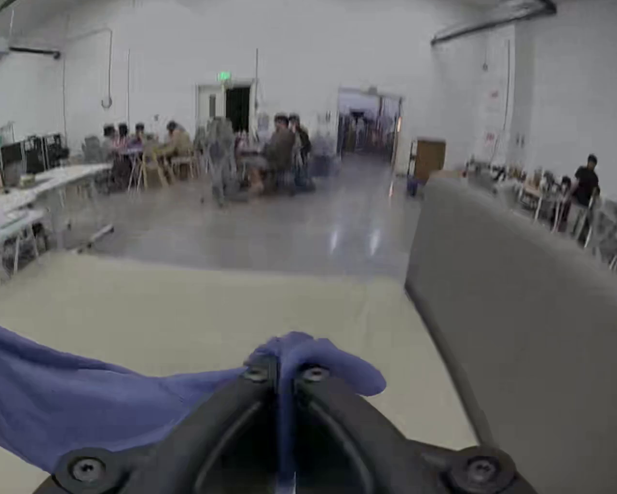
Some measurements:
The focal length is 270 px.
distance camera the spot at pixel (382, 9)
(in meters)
The camera is separated from the spot at pixel (382, 9) by 4.90 meters.
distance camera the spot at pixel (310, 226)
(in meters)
The camera is separated from the spot at pixel (310, 226) by 3.26 meters.
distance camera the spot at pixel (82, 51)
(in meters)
The camera is separated from the spot at pixel (82, 51) by 4.42 meters.
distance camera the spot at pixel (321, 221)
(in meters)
The camera is separated from the spot at pixel (321, 221) by 3.43 meters.
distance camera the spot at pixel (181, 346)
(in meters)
The camera is separated from the spot at pixel (181, 346) by 0.77 meters.
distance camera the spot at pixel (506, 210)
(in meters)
The camera is separated from the spot at pixel (506, 210) by 0.59 meters.
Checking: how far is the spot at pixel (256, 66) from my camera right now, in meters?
Seen from the camera, the spot at pixel (256, 66) lies at a depth of 5.43 meters.
